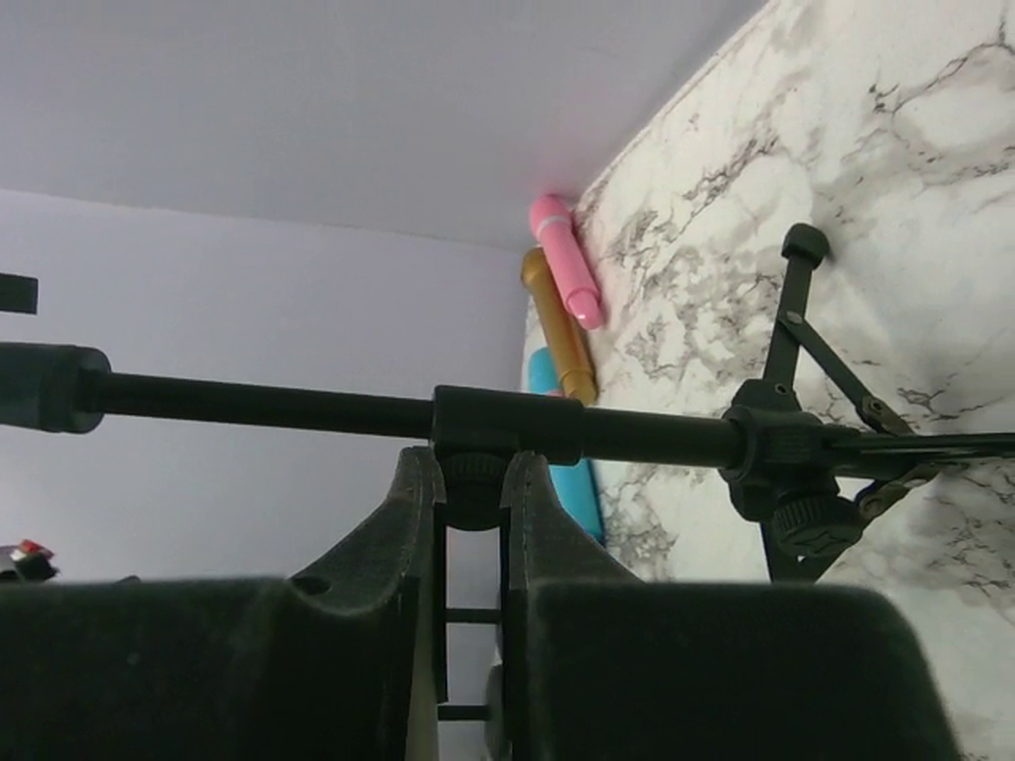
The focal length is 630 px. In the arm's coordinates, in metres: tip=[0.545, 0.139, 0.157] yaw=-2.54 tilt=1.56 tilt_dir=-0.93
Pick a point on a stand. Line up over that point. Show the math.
Stand: pixel (635, 433)
Going straight down, the gripper lands at: (815, 500)
Gap right in the image ≈ -0.001 m
Gap up in the image ≈ 0.015 m
Image right, in the arm's axes = (cos(yaw), sin(yaw)) = (cos(-2.54), sin(-2.54)) = (-0.824, -0.566)
Image up, in the arm's axes = (-sin(yaw), cos(yaw)) = (0.566, -0.824)
Move = gap right × image right + gap up × image up = -0.001 × (-0.824, -0.566) + 0.015 × (0.566, -0.824) = (0.009, -0.012) m
Goal = tip + move = (0.545, 0.139) + (0.009, -0.012) = (0.554, 0.127) m
Distance to move = √(0.009² + (-0.012)²) = 0.015 m
Already lined up (within 0.02 m)? 0.015 < 0.02, so yes
